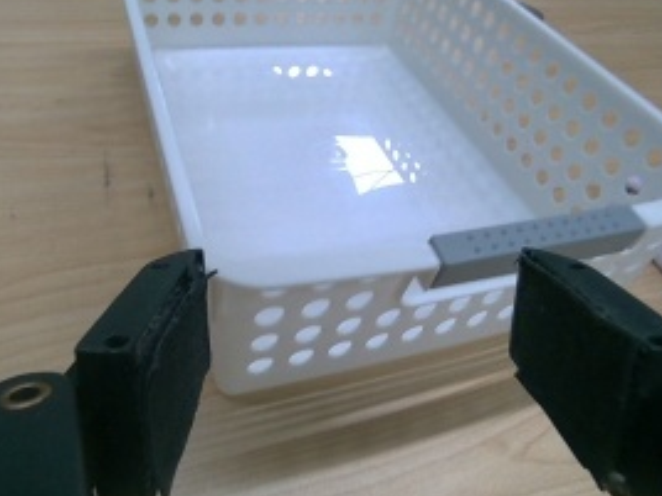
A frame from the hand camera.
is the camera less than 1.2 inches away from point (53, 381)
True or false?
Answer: False
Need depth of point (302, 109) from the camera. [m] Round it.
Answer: Roughly 0.34 meters.
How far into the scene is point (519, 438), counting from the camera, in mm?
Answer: I'd estimate 209 millimeters.
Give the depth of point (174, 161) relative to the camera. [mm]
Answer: 160 millimeters or so.
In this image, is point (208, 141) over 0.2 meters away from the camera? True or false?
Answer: True
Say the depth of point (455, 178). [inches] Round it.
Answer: Around 12 inches.
